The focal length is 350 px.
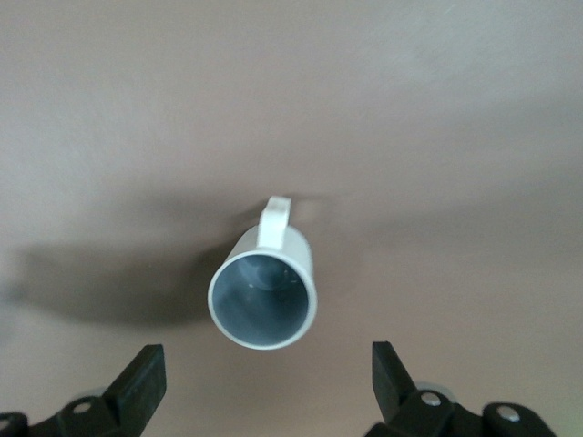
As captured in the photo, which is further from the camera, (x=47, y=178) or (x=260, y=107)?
(x=47, y=178)

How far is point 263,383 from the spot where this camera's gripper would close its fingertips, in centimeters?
25.9

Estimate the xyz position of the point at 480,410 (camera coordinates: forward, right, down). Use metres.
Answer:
(0.387, 0.207, 0.211)

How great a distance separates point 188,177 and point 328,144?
0.136 meters

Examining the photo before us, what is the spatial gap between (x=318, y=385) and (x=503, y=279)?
0.734ft

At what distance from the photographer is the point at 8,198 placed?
346 millimetres

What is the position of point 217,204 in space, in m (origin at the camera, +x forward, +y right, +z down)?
(0.341, -0.074, -0.015)

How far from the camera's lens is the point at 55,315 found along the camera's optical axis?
378mm

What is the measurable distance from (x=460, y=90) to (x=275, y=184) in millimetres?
183

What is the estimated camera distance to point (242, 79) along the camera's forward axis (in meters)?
0.311

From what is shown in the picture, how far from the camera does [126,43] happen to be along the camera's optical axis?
0.305m

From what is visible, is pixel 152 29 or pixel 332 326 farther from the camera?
pixel 332 326

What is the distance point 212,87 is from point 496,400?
43.8cm

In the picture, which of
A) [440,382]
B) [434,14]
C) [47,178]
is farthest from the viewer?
[440,382]

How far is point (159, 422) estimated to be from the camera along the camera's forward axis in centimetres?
41.1

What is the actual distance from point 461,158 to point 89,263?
1.244 feet

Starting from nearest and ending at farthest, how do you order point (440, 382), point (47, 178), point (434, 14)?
point (434, 14), point (47, 178), point (440, 382)

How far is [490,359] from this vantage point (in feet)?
1.215

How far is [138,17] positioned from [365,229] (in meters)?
0.276

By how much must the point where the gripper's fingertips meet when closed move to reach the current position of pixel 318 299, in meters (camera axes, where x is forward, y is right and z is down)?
(0.197, 0.036, 0.021)

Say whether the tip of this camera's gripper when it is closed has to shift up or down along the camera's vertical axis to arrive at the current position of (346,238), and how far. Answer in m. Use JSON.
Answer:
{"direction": "up", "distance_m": 0.041}

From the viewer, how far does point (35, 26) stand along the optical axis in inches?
12.00

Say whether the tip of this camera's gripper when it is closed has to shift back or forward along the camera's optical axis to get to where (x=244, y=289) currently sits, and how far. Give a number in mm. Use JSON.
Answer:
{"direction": "forward", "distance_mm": 159}

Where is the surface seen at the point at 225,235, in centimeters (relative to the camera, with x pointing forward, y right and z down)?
(34.7, -6.7, 1.5)

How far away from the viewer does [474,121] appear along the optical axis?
31.2 centimetres

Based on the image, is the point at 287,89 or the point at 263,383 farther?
the point at 263,383

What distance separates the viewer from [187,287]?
1.191 ft
